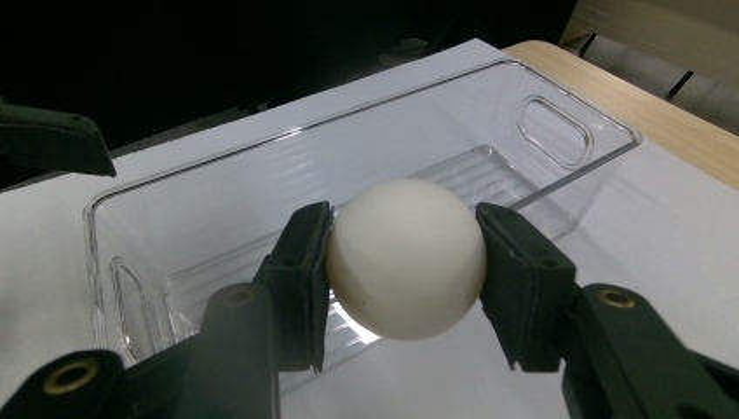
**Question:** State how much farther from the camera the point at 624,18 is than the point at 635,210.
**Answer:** Roughly 101.8 centimeters

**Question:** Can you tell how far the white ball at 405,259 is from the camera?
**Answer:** Roughly 6.8 centimeters

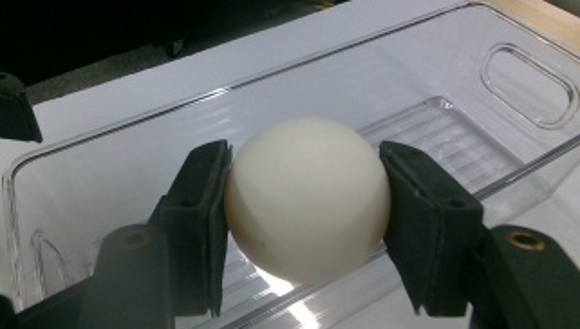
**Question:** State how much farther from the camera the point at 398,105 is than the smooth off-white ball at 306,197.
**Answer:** Roughly 19.9 centimeters

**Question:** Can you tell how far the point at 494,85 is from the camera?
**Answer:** Roughly 24.2 centimeters

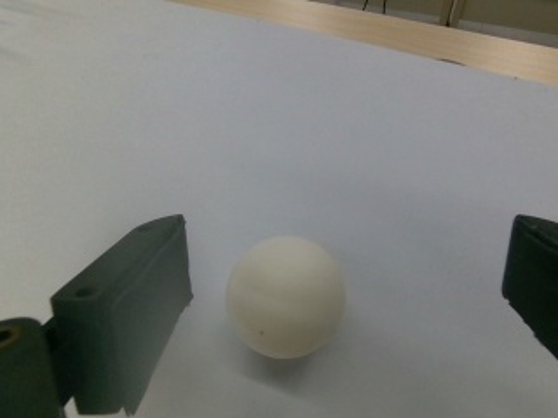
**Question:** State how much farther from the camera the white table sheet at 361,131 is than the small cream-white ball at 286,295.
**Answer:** Roughly 10.0 centimeters

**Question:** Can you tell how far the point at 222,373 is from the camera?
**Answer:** Roughly 13.5 centimeters

